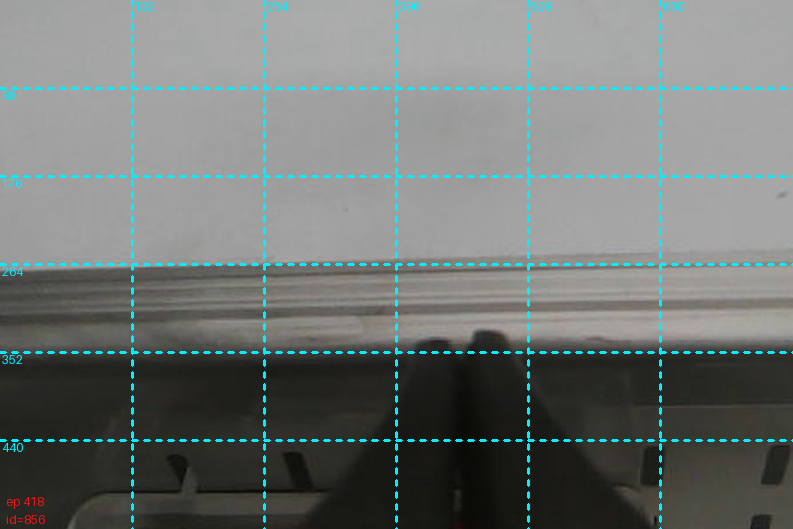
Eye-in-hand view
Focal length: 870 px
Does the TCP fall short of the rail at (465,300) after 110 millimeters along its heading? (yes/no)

No.

